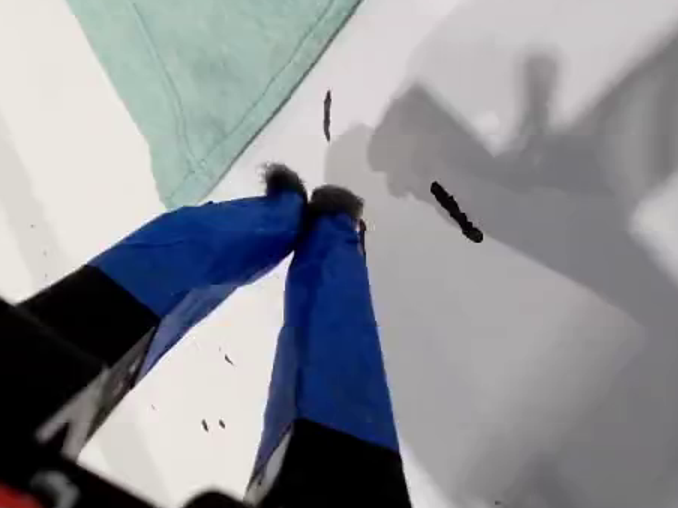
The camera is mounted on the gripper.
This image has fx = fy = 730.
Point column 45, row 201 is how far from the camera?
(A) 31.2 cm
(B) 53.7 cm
A

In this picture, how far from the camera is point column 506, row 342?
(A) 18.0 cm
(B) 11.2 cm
A

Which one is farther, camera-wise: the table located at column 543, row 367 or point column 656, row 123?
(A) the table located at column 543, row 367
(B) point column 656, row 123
A

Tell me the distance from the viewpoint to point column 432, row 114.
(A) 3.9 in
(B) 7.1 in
B

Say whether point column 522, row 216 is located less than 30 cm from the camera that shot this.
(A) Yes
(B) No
A

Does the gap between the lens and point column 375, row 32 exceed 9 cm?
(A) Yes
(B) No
A

